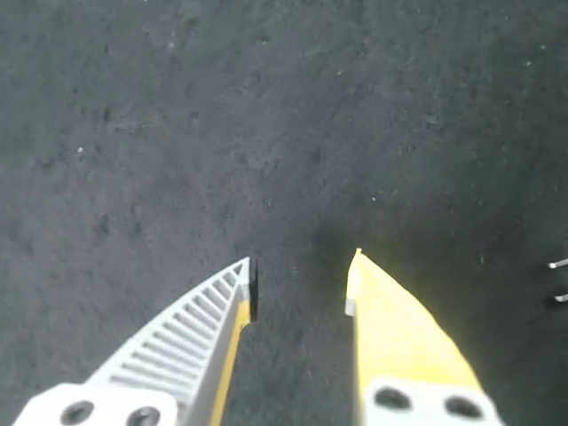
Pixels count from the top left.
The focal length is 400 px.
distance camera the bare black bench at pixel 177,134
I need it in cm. 15.3 cm
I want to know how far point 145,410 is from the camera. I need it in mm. 71 mm
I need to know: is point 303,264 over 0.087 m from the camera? Yes
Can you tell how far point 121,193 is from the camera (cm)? 15.5 cm
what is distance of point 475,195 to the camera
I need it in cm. 15.2 cm
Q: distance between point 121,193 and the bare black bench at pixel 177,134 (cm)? 3.1 cm
